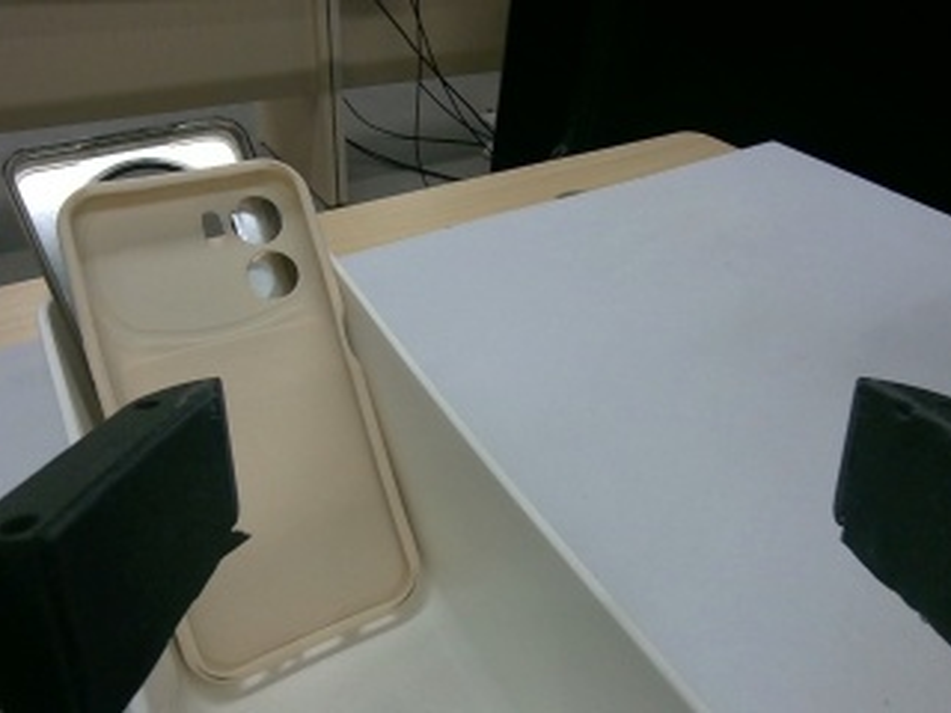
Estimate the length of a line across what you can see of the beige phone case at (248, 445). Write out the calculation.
Actual span ≈ 17.1 cm
Opposite edges: (169, 177), (311, 656)
Span in pixels = √((311 − 169)² + (656 − 177)²) = 500 px
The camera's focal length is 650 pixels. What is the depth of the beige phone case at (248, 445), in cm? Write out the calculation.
Distance from the camera = focal length × actual span ÷ span in pixels = 650 × 17.1 ÷ 500 = 22.2 cm
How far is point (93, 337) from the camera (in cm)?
20.4
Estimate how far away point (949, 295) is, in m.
0.449
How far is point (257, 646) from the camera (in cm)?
21.4
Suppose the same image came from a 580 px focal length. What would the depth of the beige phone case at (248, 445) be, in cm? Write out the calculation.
Distance from the camera = focal length × actual span ÷ span in pixels = 580 × 17.1 ÷ 500 = 19.8 cm
